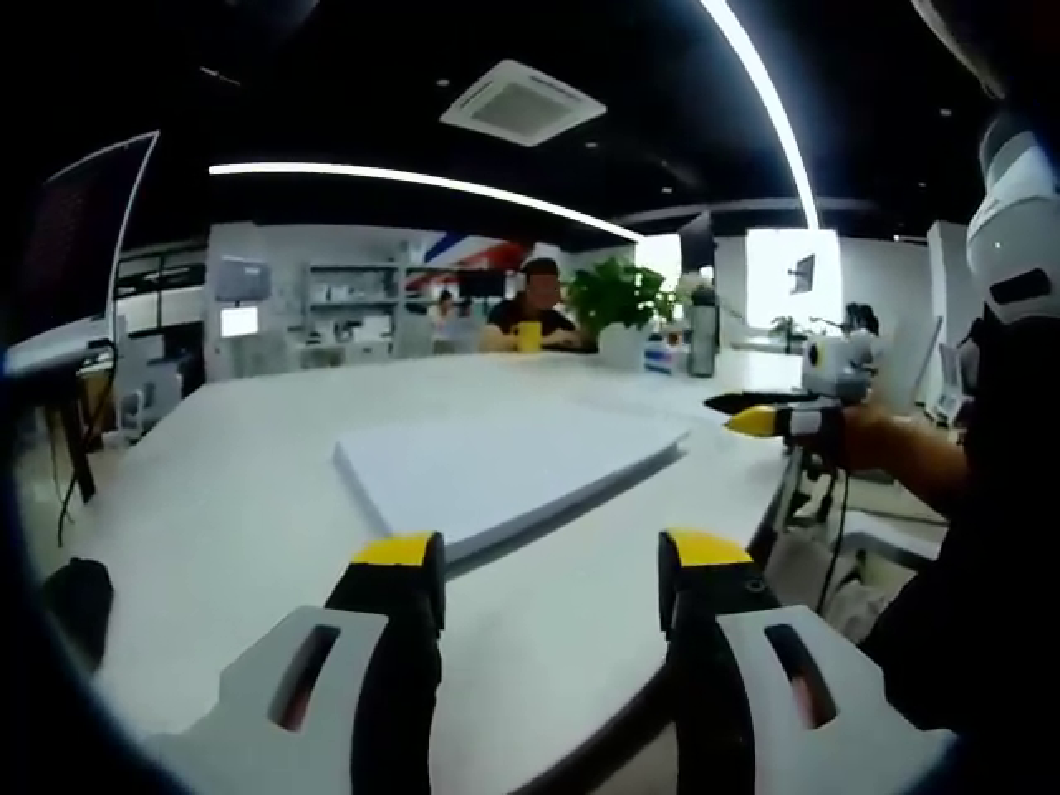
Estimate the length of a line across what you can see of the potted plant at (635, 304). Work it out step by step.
Real size ≈ 24.0 cm
Edges: (587, 333), (661, 289)
Size in the image = √((661 - 587)² + (333 - 289)²) = 86 px
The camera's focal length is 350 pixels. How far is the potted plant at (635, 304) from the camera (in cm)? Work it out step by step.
Distance = focal length × real size / size in the image = 350 × 24.0 / 86 = 97.7 cm
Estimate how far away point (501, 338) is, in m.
1.448
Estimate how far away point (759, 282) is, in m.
4.743
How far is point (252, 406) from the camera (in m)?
0.490
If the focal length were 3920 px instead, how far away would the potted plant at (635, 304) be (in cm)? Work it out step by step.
Distance = focal length × real size / size in the image = 3920 × 24.0 / 86 = 1094.0 cm
